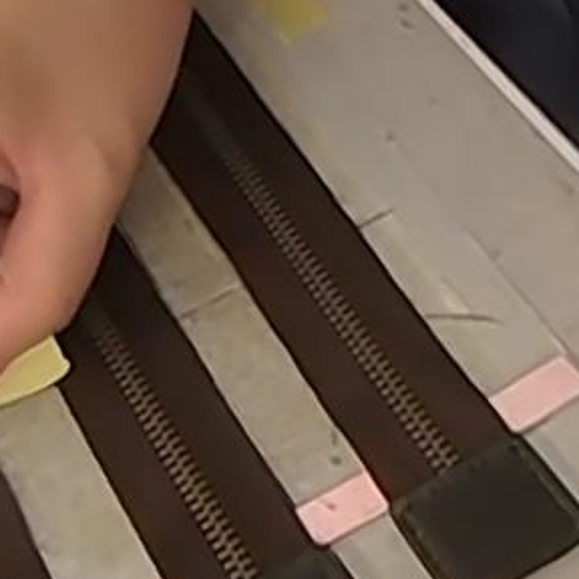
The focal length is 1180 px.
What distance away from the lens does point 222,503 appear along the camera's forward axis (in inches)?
10.46

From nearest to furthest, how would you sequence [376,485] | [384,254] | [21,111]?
[21,111] < [376,485] < [384,254]

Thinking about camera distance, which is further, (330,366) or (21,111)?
(330,366)

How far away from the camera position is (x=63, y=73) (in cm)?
24.7

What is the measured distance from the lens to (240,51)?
0.327 meters

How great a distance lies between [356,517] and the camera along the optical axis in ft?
0.871

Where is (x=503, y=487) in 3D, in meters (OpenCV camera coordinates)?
(0.045, 0.042, 0.263)

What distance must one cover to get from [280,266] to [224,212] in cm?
2.1

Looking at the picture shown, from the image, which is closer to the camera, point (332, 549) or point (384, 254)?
point (332, 549)

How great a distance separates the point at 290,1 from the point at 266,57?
21 mm

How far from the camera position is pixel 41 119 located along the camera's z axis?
0.246 m

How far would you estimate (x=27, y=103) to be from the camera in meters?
0.243

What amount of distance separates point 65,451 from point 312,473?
0.057 metres

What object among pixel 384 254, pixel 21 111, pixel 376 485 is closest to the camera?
pixel 21 111

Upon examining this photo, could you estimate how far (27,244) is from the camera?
0.250 m

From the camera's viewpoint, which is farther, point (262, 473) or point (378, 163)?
point (378, 163)

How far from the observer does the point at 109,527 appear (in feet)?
0.868

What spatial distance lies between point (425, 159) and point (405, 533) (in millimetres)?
99

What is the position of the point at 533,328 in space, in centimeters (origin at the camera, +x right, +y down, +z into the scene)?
(5.7, 0.9, 28.6)

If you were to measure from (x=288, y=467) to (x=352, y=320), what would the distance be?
0.040 metres

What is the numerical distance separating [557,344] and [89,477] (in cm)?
11.3

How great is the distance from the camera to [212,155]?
30.5 centimetres

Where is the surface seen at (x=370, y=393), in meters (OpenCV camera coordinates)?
(0.018, 0.024, 0.279)
